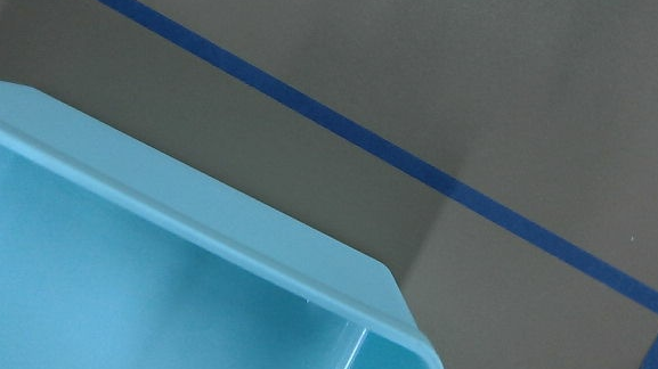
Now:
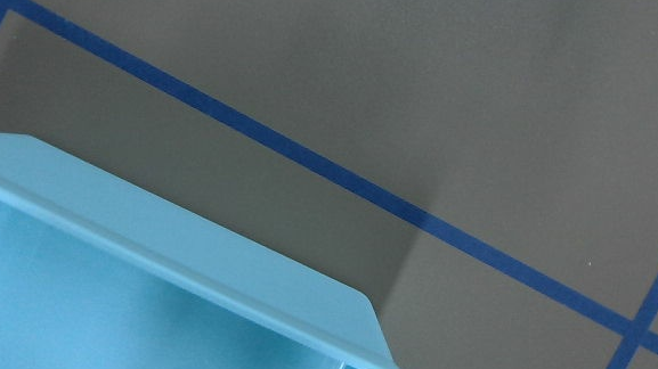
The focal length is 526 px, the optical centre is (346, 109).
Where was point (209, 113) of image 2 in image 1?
[221, 66]
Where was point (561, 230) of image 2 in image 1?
[601, 201]
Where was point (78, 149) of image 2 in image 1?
[81, 103]
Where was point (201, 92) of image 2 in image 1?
[213, 44]
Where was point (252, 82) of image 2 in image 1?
[268, 34]
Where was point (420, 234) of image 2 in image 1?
[446, 201]
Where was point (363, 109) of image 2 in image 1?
[387, 66]
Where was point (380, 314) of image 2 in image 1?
[402, 287]
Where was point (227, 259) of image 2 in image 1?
[238, 217]
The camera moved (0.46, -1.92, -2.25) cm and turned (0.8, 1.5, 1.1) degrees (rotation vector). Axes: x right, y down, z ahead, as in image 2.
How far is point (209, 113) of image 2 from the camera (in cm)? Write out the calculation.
Match in image 1: (221, 66)
Lens distortion: small
Corrected for the turn = (221, 66) rotated by (-0.8, -1.5, -1.1) degrees = (206, 76)
Disparity in y = 76 − 113 = -37 px
Pixels from centre = 76 − 109 = -33 px
Depth = (focal length × move down − pixels from centre × move ahead) / disparity = (526 × (-1.92) − (-33) × (-2.25)) / (-37) = (-1009.92 − 74.25) / (-37) = -1084.17 / (-37) = 29.3 cm
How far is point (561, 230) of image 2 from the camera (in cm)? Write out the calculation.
Match in image 1: (601, 201)
Lens distortion: small
Corrected for the turn = (601, 201) rotated by (-0.8, -1.5, -1.1) degrees = (587, 203)
Disparity in y = 203 − 230 = -27 px
Pixels from centre = 203 − 109 = 94 px
Depth = (focal length × move down − pixels from centre × move ahead) / disparity = (526 × (-1.92) − 94 × (-2.25)) / (-27) = (-1009.92 − (-211.5)) / (-27) = -798.42 / (-27) = 29.6 cm
